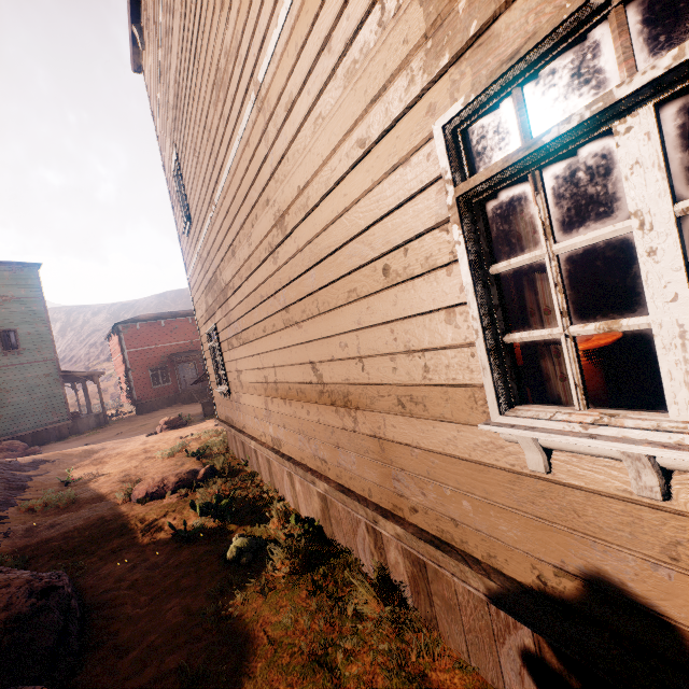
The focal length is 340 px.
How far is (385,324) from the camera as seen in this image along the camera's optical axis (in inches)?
92.4

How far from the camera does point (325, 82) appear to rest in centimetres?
239

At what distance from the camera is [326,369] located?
3.24 m

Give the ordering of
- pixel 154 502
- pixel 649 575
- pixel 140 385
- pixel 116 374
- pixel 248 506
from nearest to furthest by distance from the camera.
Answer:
pixel 649 575 < pixel 248 506 < pixel 154 502 < pixel 140 385 < pixel 116 374

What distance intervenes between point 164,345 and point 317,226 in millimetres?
28797

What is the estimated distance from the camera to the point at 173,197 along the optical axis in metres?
9.18

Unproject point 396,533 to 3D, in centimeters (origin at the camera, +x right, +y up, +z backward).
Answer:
(38, -138, -252)

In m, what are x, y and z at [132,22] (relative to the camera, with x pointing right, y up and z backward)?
(-5.15, 7.85, -8.39)

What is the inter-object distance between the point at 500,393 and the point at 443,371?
0.36m

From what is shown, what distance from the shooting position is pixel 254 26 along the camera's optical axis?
10.4 ft

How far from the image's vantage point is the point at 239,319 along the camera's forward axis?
5680mm

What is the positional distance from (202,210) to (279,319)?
379 cm

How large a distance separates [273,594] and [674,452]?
377cm

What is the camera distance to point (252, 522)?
5.21m

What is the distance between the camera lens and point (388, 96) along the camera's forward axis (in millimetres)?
1934

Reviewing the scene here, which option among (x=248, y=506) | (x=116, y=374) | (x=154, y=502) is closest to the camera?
(x=248, y=506)

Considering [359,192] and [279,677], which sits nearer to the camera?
[359,192]

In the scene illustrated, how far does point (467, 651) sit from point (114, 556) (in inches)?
202

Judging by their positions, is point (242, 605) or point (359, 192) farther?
point (242, 605)

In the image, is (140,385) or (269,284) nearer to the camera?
(269,284)

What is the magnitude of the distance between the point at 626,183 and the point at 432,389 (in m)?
1.30

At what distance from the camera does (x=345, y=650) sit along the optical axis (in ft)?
9.02

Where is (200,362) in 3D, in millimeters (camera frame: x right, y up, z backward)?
(-12287, -1519, -29453)
